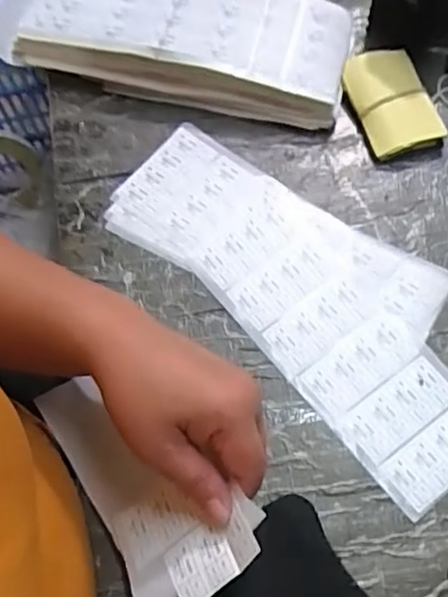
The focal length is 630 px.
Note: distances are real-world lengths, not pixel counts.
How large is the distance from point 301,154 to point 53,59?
8.47 inches

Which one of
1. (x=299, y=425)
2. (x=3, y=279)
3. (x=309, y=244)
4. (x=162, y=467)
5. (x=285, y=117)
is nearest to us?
(x=162, y=467)

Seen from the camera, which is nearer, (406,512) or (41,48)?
(406,512)

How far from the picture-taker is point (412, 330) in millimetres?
451

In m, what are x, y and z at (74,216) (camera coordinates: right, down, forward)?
(-0.112, -0.058, 0.514)

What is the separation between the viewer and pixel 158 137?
1.788 ft

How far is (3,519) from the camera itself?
0.29 m

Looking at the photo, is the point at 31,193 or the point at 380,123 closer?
the point at 380,123

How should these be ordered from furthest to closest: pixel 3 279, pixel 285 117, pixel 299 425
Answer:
1. pixel 285 117
2. pixel 299 425
3. pixel 3 279

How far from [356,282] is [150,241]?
0.16 m

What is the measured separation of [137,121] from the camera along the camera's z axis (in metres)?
0.55

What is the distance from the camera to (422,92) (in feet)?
1.76

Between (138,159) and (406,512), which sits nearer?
(406,512)

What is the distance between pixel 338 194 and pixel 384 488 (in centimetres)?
23.9

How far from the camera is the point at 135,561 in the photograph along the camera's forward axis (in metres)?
0.35

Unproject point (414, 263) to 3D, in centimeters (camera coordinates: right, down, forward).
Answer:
(14.6, -2.5, 48.1)

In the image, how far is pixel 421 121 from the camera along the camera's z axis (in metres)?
0.52

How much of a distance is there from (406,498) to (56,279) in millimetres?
259

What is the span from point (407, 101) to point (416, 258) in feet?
0.44

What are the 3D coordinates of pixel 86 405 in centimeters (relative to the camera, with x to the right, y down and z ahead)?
(-9.4, 7.6, 43.3)

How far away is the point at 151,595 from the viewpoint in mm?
334

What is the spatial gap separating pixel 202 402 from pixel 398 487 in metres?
0.17

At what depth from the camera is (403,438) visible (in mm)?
415
